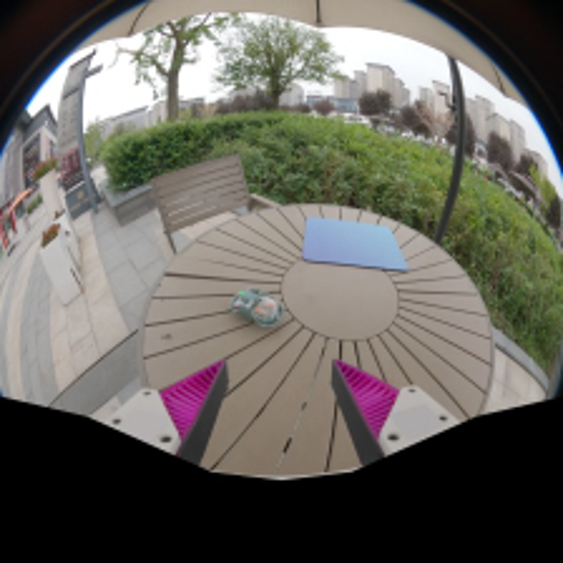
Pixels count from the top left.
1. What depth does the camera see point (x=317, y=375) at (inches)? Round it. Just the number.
12
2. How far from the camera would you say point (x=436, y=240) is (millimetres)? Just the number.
882
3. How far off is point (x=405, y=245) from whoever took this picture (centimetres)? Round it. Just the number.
55
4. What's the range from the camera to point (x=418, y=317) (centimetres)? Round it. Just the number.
37
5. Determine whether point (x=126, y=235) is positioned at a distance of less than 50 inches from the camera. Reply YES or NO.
NO
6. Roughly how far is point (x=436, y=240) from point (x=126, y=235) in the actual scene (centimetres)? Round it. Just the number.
294
